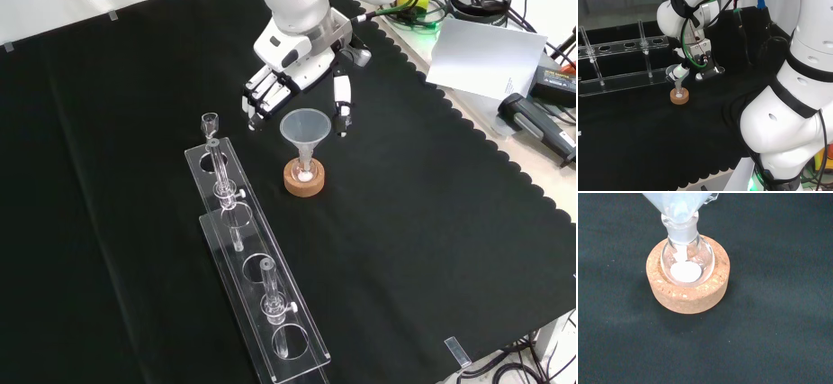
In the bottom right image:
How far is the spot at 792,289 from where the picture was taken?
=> 0.254 m.
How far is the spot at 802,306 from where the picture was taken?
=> 0.244 m.
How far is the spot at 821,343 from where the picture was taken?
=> 0.223 m.
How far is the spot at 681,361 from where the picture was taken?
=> 0.211 m.
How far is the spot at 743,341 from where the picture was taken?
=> 0.223 m.
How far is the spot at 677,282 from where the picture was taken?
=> 0.219 m.
